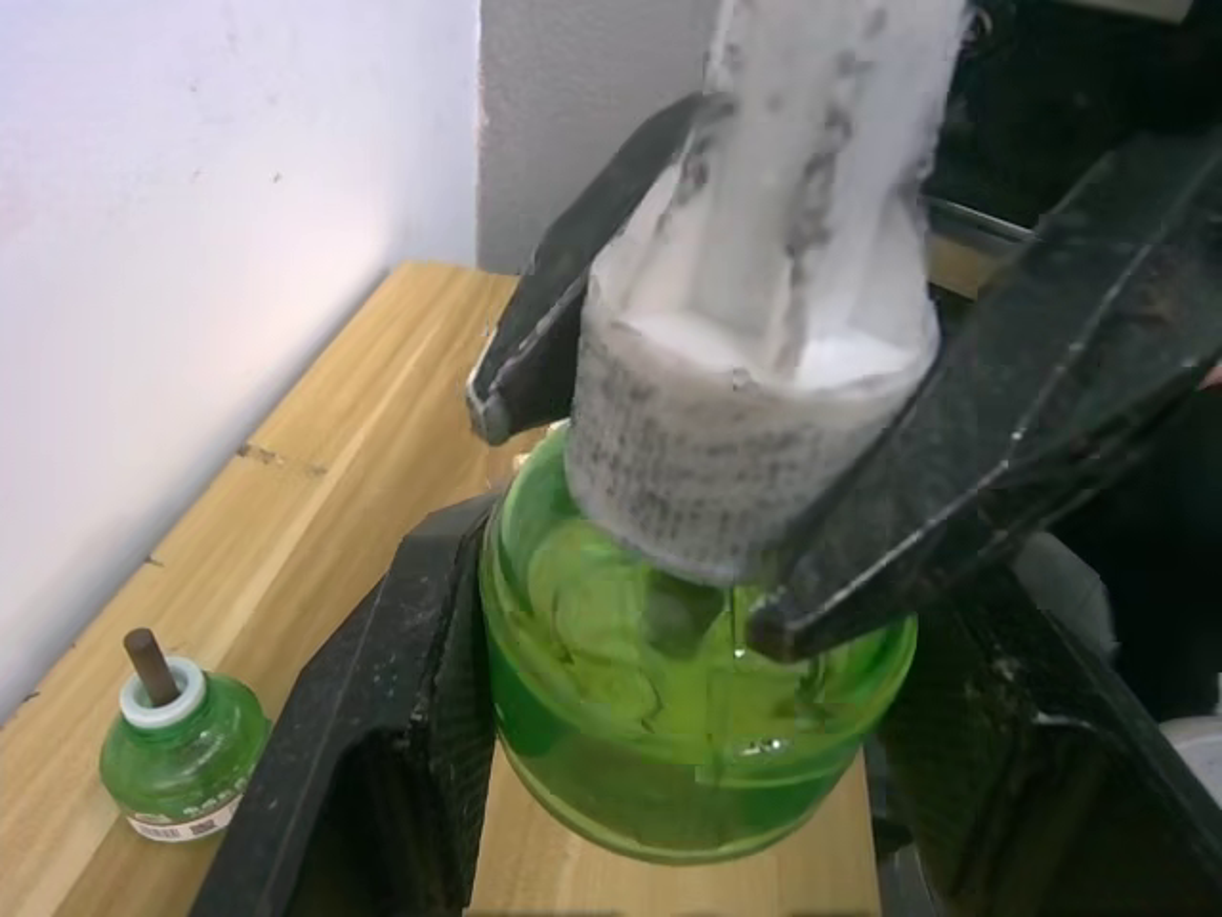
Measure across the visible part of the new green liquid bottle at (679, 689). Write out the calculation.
Actual span ~ 3.9 cm
Edge pixels: (479, 579), (839, 777)
Span in the image = sqrt((839 - 479)**2 + (777 - 579)**2) = 411 px
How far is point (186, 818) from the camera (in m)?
0.212
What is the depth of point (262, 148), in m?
0.359
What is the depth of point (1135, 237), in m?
0.060
